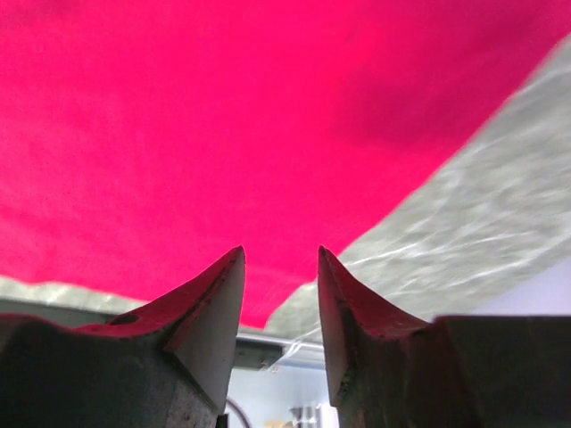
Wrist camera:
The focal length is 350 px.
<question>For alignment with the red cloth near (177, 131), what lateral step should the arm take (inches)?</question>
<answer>left by 2.2</answer>
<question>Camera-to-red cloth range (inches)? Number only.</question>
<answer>7.3</answer>
